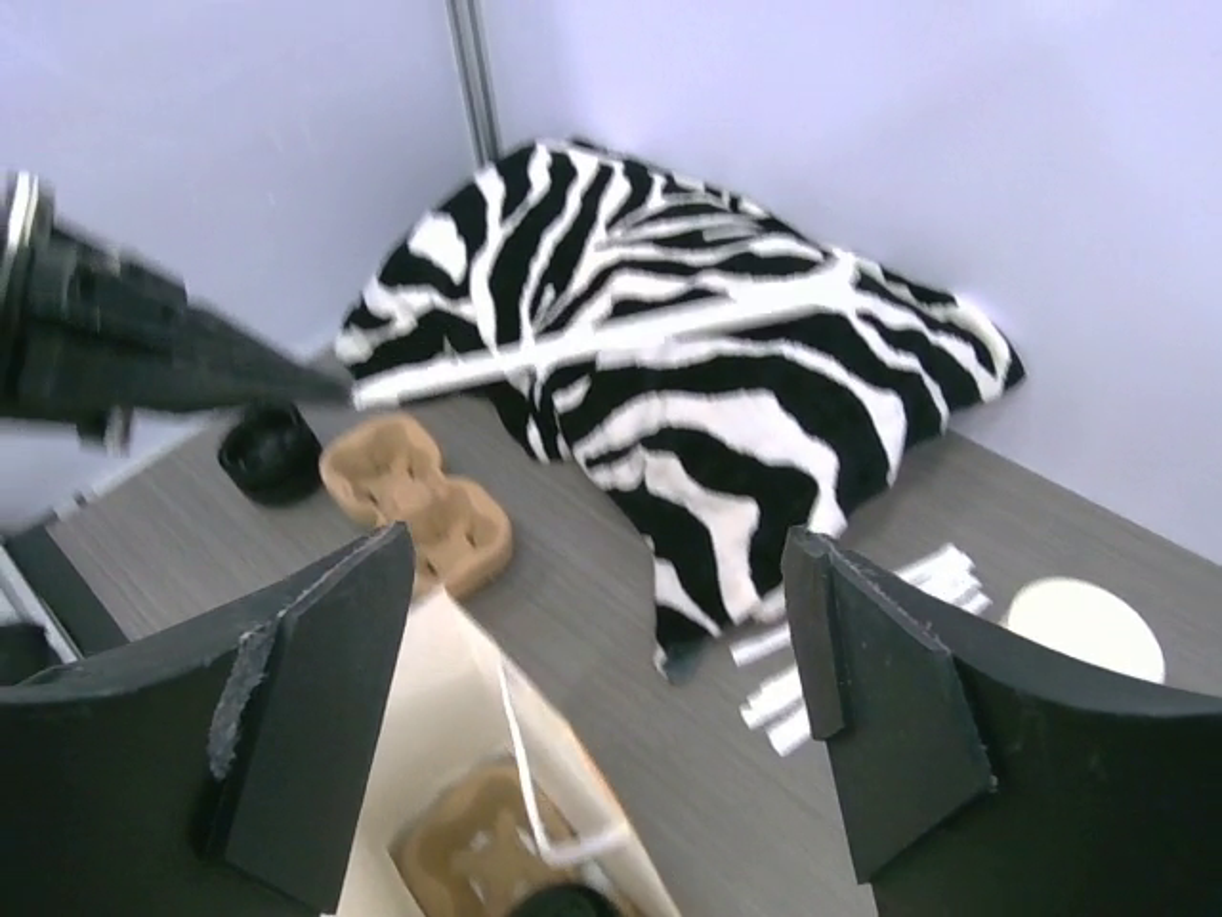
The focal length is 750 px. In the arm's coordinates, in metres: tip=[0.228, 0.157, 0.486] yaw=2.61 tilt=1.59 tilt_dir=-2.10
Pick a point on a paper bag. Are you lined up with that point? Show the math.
Paper bag: at (461, 702)
Going straight down, the gripper lands at: (631, 853)
Gap right in the image ≈ -0.110 m
Gap up in the image ≈ 0.107 m
Image right, in the arm's axes = (cos(yaw), sin(yaw)) = (cos(2.61), sin(2.61)) = (-0.862, 0.507)
Image up, in the arm's axes = (-sin(yaw), cos(yaw)) = (-0.507, -0.862)
Move = gap right × image right + gap up × image up = -0.110 × (-0.862, 0.507) + 0.107 × (-0.507, -0.862) = (0.041, -0.148) m
Goal = tip + move = (0.228, 0.157) + (0.041, -0.148) = (0.269, 0.009) m
Distance to move = √(0.041² + (-0.148)²) = 0.154 m
Lined up (within 0.02 m)? 0.154 ≥ 0.02, so no
